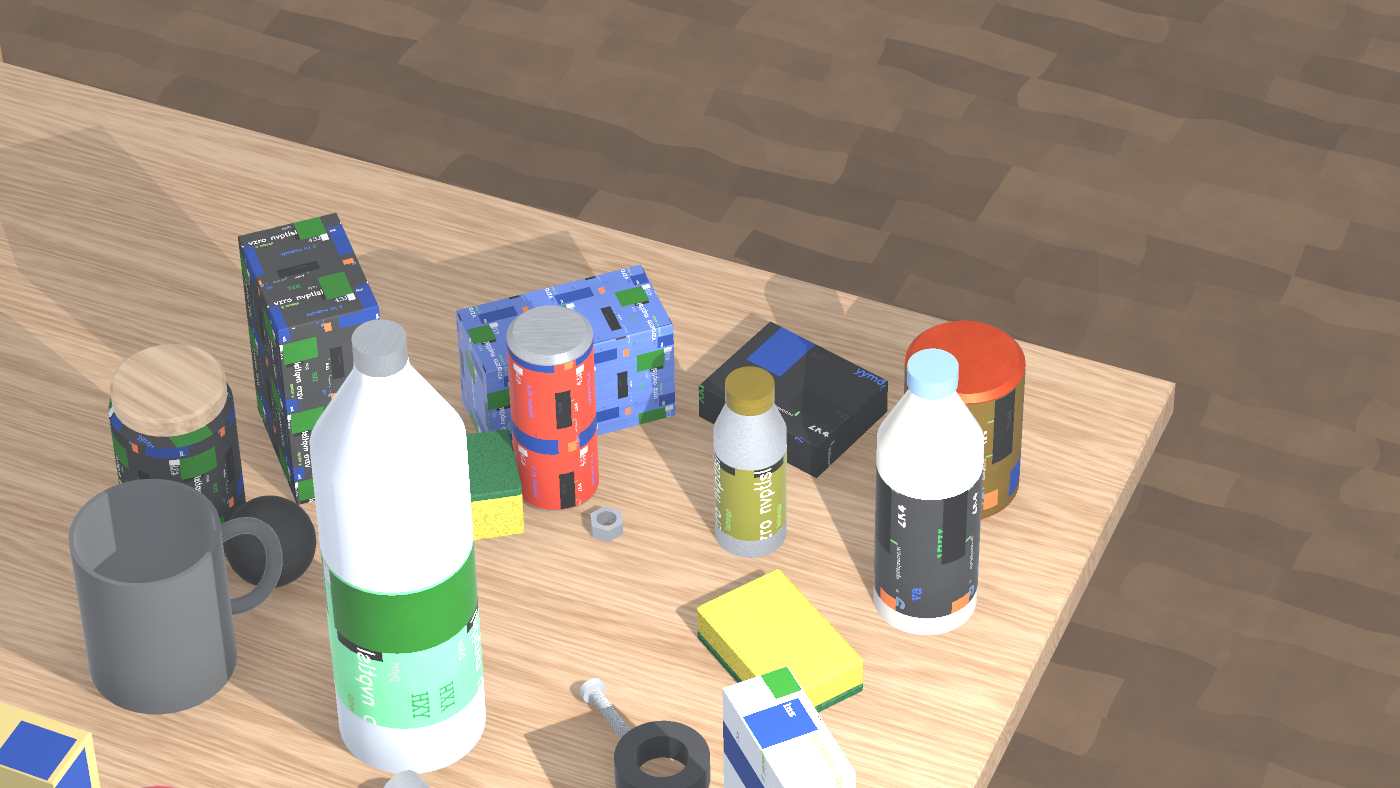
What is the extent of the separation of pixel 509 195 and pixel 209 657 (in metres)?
1.762

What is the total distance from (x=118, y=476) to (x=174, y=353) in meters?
0.087

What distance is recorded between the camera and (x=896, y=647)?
8.481 feet

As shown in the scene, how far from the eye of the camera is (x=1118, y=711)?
3.751 meters

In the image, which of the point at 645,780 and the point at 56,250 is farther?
the point at 56,250

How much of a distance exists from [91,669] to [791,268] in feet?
5.591

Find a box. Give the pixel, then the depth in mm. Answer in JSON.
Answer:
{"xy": [806, 395], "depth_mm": 2705}

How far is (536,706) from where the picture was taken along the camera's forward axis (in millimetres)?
2554

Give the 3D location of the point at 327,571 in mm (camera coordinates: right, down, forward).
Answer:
(-213, 101, 2430)

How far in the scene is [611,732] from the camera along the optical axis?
2.538m

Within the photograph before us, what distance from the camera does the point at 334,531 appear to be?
7.854 ft

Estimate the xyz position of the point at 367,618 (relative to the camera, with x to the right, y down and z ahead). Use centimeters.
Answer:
(-19.0, 12.8, 242.8)

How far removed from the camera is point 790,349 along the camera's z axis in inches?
107.73

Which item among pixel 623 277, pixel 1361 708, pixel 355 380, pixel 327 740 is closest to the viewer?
pixel 355 380

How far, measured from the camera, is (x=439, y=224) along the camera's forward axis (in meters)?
2.873

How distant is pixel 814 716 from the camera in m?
2.311

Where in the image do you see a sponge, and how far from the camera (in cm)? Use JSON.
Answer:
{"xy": [778, 638], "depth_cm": 255.4}

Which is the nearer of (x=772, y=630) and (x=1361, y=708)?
(x=772, y=630)

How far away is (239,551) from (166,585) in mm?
119
